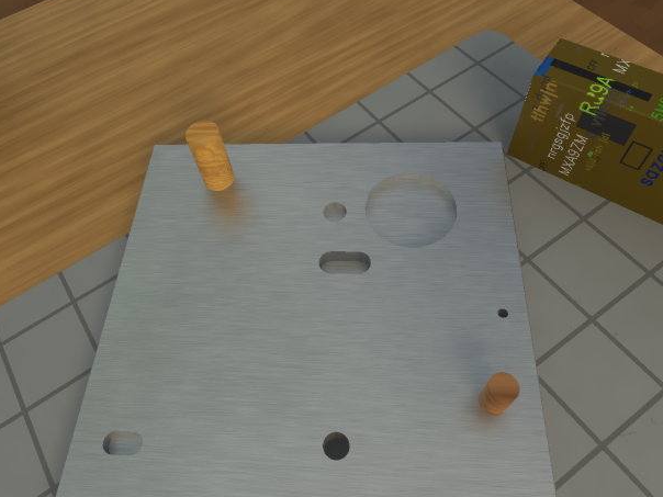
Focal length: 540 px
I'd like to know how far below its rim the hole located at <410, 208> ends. 6 millimetres.
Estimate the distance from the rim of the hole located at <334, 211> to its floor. 6 millimetres.
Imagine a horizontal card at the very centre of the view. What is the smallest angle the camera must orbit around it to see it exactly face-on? 30 deg.
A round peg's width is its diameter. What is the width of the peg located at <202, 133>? 18 millimetres.
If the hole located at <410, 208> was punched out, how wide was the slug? 50 millimetres.
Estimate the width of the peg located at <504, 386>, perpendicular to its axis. 12 millimetres.
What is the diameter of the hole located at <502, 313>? 5 millimetres.
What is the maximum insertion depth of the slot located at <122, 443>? 6 millimetres.
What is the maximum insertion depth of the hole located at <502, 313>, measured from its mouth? 6 millimetres.
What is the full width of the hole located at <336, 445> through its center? 12 millimetres.
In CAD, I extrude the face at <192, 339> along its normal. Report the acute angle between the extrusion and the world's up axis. 0 deg.
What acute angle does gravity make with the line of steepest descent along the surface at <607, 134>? 0 deg.
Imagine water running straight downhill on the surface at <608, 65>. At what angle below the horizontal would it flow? 0 deg.
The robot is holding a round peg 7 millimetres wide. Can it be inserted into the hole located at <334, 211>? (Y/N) Y.
